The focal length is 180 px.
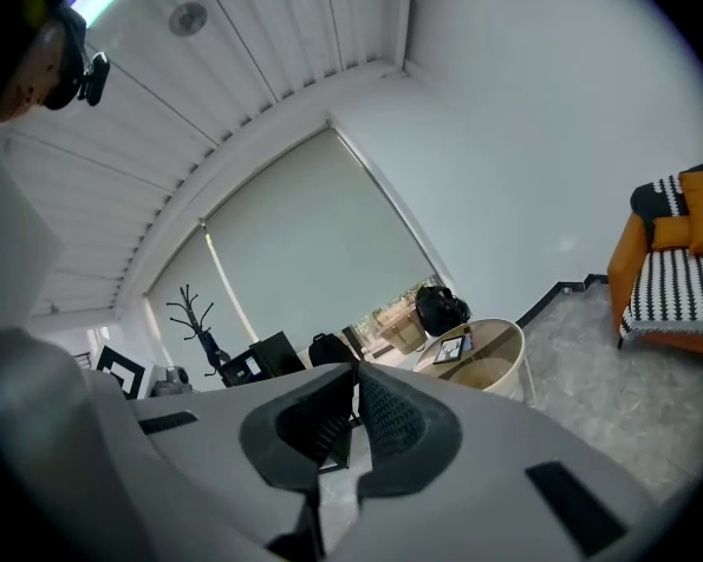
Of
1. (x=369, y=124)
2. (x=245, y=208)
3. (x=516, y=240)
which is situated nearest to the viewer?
(x=516, y=240)

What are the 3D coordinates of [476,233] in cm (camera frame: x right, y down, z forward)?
(97.9, -36.9, 119.5)

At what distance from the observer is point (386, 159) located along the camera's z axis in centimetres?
126.7

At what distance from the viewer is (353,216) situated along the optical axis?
5.029 ft

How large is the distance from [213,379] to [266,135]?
2.77 metres

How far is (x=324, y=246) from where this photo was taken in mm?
1565

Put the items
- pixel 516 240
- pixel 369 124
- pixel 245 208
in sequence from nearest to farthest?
pixel 516 240
pixel 369 124
pixel 245 208

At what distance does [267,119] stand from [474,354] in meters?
2.71

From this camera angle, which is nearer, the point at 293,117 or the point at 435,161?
the point at 435,161

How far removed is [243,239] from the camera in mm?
1659

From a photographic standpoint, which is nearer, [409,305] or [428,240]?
[428,240]

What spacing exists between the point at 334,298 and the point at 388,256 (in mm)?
587

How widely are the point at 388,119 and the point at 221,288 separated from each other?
7.770 ft

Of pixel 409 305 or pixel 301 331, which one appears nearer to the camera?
pixel 301 331

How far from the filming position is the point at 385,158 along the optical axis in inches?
49.92

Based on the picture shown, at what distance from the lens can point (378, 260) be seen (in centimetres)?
151.4

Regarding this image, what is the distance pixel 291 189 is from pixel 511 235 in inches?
80.45

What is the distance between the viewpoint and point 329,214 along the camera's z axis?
1557mm

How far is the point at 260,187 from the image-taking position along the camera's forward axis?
1.64m

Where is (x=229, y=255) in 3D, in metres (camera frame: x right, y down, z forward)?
(-1.294, -0.261, 1.681)

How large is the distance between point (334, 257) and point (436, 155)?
125.7 centimetres

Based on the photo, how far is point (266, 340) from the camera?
114.5 centimetres

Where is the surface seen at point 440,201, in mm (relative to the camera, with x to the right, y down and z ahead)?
(688, -618, 1225)
